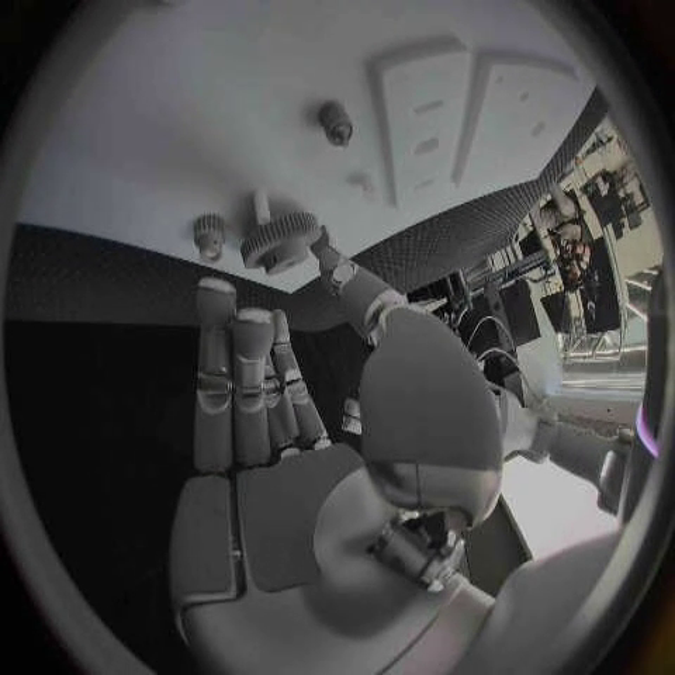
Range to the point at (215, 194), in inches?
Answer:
Estimated at 3.5 inches.
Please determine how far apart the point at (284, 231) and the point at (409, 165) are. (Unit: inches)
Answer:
That's roughly 3.8 inches.
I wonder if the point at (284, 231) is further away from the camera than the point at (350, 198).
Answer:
No
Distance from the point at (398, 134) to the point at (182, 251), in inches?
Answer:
Around 6.3 inches.
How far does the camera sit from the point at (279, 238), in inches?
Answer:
4.2 inches or so.
